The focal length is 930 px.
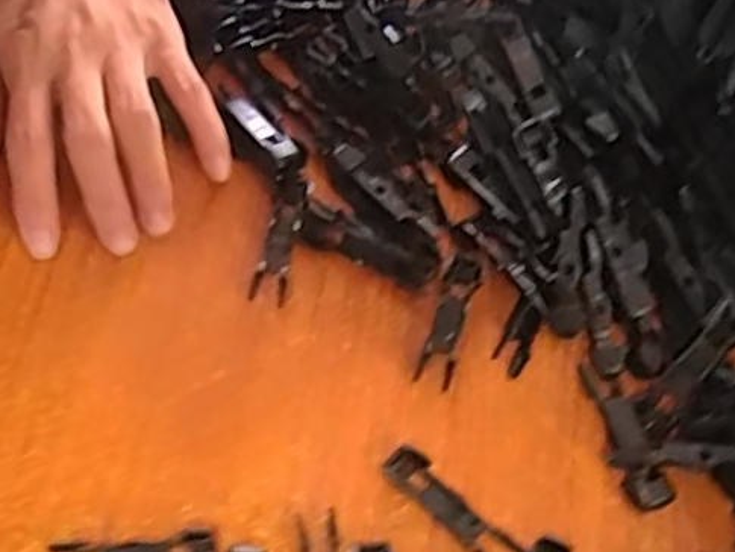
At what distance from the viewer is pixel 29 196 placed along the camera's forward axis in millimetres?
344

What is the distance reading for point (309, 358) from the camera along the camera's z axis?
0.350 m

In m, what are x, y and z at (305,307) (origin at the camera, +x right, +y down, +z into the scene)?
(-0.024, 0.012, 0.358)

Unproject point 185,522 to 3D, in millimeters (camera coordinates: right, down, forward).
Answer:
(-63, 85, 314)

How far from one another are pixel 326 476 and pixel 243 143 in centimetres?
13.6

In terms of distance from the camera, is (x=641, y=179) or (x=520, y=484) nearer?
(x=520, y=484)

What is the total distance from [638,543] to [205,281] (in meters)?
0.185

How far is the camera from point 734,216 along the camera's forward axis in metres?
0.366

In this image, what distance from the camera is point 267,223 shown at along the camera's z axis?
36.9cm

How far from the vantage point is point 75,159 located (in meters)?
0.338

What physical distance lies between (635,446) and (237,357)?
14.8 cm

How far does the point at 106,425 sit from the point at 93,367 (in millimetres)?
23

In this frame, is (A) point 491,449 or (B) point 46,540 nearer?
(B) point 46,540

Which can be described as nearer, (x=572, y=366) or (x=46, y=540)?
(x=46, y=540)

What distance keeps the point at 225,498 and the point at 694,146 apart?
228mm

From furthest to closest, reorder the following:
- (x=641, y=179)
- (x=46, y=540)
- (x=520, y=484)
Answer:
1. (x=641, y=179)
2. (x=520, y=484)
3. (x=46, y=540)

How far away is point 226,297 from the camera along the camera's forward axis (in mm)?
355

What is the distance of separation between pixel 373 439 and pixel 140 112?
0.149m

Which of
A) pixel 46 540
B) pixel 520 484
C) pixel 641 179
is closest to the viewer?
pixel 46 540

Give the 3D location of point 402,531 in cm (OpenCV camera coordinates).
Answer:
(1.2, 9.0, 32.6)

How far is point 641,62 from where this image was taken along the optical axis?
398 mm

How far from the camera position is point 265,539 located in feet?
1.031

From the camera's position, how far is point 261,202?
372 millimetres
